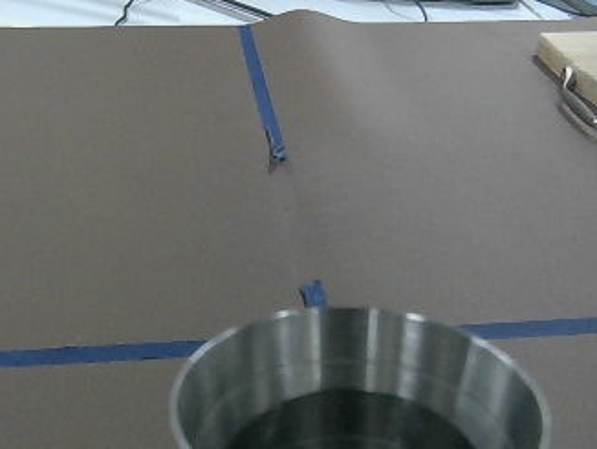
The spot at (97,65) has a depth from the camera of five hundred ninety-nine millimetres.
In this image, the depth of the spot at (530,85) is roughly five hundred ninety-three millimetres.
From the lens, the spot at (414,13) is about one thousand sixty-nine millimetres away.
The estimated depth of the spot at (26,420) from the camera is three hundred four millimetres.
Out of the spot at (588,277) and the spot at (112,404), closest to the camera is the spot at (112,404).
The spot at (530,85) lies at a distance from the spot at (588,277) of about two hundred thirty-three millimetres.
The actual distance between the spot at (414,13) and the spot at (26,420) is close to eight hundred seventy millimetres.
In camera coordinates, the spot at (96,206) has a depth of four hundred thirty-three millimetres.
